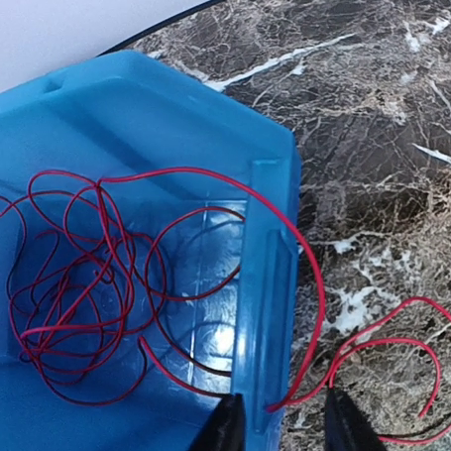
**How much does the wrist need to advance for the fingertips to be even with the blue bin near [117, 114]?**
Roughly 1.6 in.

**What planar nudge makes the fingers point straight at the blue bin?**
Left 2.1 in; up 3.2 in.

